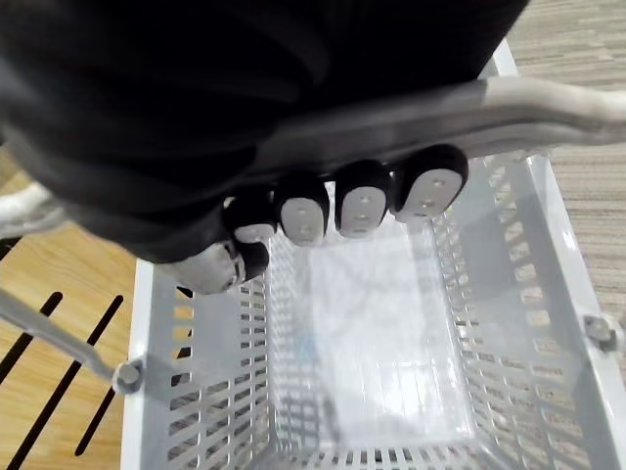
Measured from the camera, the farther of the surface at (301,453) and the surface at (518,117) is the surface at (301,453).
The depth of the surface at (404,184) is 8.1 cm.
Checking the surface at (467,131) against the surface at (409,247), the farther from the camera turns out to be the surface at (409,247).
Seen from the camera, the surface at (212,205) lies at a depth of 6.6 cm.
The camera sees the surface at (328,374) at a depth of 32.0 cm.
